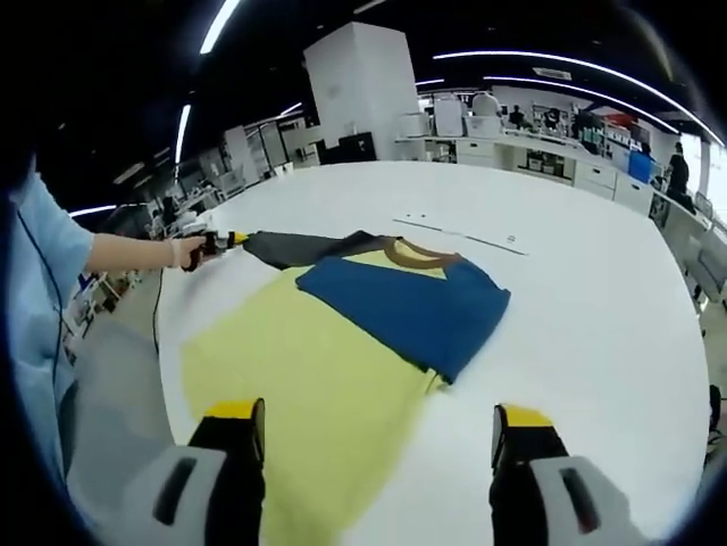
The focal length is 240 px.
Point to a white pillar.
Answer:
(358, 85)

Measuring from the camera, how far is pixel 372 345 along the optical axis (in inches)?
10.53

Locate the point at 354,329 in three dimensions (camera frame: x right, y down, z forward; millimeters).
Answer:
(-26, 46, 290)

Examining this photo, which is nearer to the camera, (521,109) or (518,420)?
(518,420)

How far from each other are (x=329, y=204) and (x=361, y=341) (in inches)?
21.72

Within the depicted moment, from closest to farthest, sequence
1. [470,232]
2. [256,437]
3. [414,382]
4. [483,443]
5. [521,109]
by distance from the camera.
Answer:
[256,437], [483,443], [414,382], [470,232], [521,109]

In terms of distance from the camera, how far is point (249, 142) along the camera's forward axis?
4.430m

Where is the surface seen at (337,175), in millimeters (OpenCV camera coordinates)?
(-185, -557, 1040)

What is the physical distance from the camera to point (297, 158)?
5.184 m

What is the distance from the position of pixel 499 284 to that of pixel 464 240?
13.3 centimetres

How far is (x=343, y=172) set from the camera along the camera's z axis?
1084 mm

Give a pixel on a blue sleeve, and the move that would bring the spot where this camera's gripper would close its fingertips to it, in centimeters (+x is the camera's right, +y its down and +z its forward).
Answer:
(403, 302), offset (2.4, -4.2, 18.1)

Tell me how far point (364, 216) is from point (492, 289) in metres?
0.376

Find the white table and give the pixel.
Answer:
(591, 296)

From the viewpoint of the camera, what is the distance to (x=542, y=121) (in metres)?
3.331

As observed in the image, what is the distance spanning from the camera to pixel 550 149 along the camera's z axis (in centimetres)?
146.5

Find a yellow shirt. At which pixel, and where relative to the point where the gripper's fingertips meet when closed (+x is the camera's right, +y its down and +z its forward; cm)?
(307, 364), offset (-9.2, 2.9, 13.4)

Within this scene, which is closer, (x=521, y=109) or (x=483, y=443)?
(x=483, y=443)

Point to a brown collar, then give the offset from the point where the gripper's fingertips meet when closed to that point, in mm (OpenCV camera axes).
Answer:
[422, 251], offset (65, -123, 266)

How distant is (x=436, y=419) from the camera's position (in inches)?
7.46

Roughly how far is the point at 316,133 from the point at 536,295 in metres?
3.621

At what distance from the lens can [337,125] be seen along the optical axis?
2.538 metres
